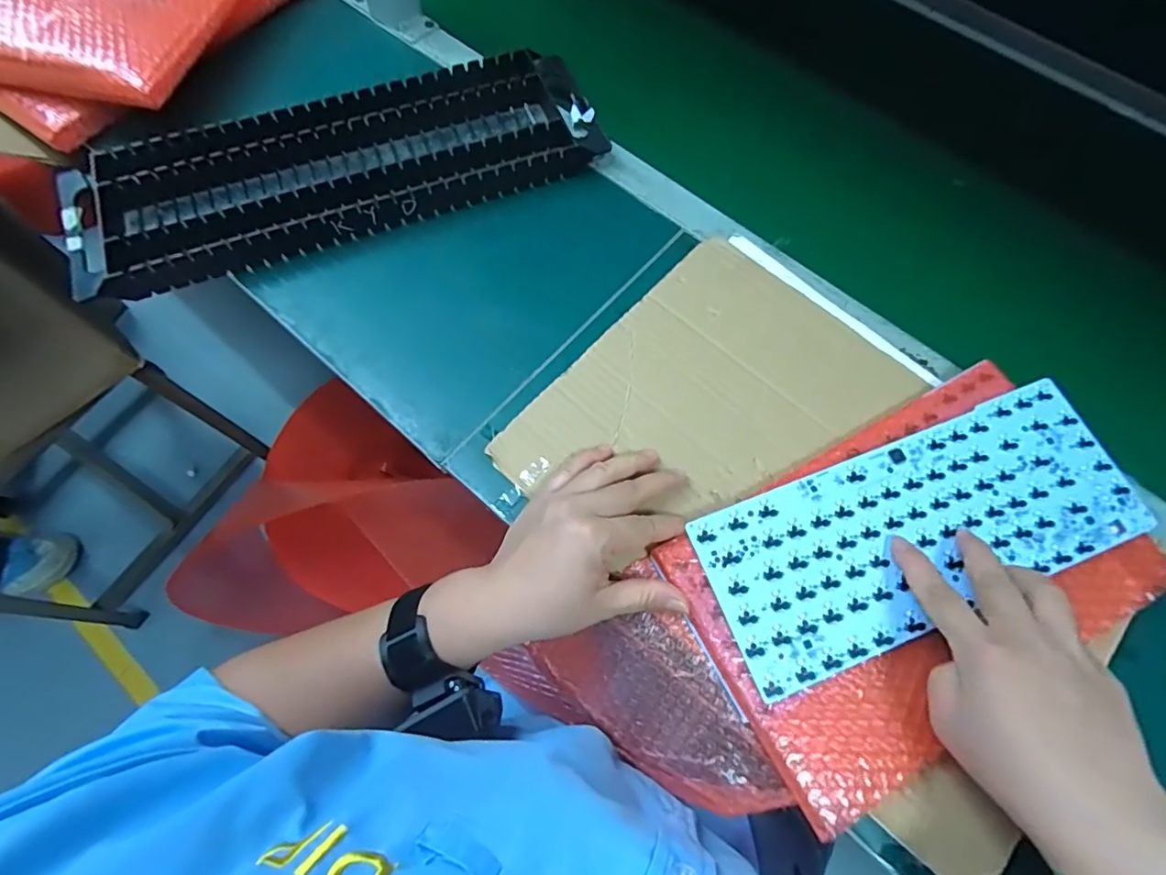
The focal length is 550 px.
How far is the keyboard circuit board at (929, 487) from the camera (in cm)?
38.0
